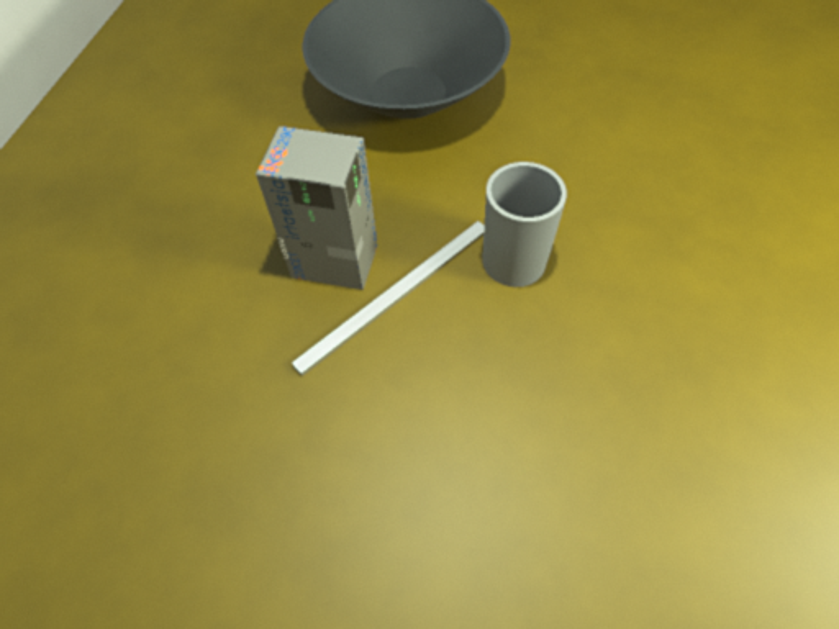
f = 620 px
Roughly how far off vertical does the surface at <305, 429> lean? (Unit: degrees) 90
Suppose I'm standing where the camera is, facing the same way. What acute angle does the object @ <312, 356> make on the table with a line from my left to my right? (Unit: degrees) 43
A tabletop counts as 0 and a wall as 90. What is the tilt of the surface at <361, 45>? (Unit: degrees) 45
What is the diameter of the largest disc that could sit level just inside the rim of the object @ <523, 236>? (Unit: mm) 47
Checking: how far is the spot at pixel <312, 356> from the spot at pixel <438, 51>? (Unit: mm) 330
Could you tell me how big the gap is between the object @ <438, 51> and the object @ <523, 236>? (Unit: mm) 97
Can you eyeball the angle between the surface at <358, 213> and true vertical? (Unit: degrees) 0
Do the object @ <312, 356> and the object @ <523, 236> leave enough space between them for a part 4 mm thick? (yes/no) Yes
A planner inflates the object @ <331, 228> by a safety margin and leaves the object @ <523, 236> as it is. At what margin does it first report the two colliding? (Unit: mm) 81
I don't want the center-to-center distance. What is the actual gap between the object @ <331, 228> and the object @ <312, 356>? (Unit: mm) 15
